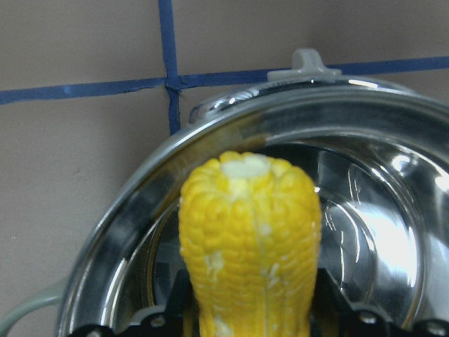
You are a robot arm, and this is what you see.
the corn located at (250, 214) from fingertips, gripper axes	Left: 0 in, up: 2 in, back: 1 in
